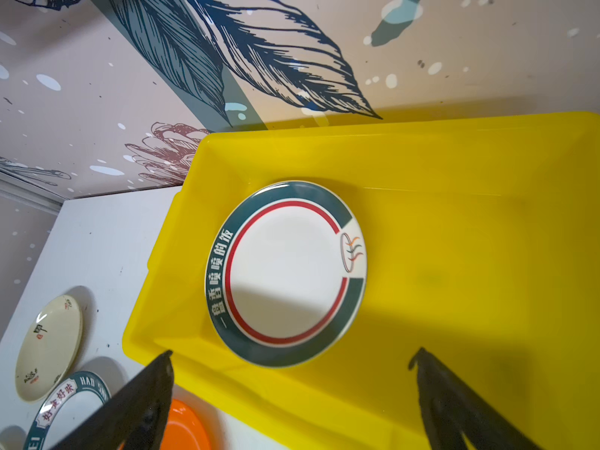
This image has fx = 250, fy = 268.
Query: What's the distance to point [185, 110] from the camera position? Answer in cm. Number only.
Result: 32.4
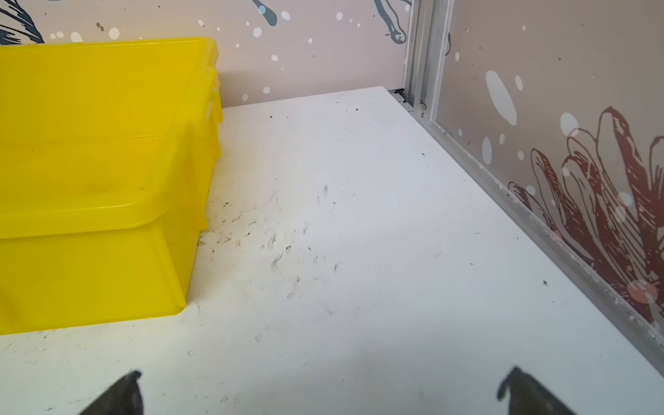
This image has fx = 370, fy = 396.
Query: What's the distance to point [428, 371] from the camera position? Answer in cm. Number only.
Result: 21.7
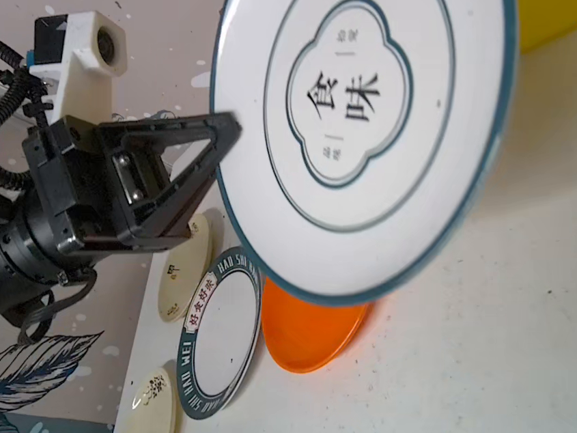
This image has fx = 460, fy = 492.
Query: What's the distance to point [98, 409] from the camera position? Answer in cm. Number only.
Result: 78.0
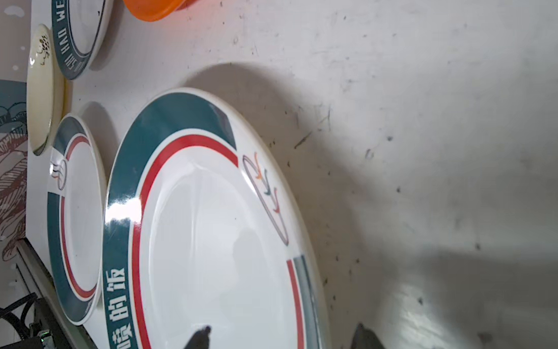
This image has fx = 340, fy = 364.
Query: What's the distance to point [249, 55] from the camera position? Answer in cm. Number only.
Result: 16.2
